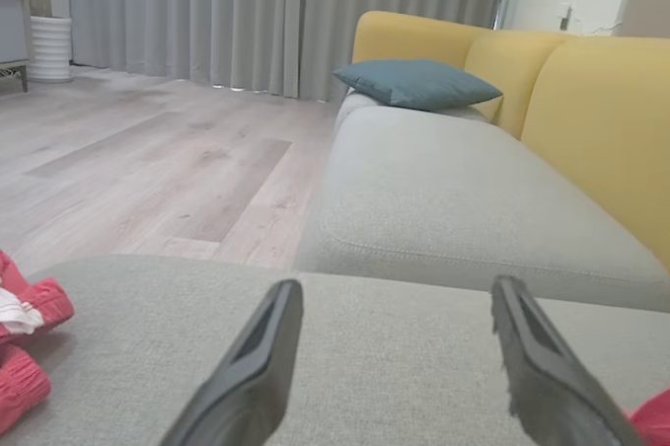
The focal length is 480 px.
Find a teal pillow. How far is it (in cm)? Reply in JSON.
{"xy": [414, 83], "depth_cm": 167.3}
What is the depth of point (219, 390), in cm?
7.3
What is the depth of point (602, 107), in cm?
110.6
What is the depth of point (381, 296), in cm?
45.5
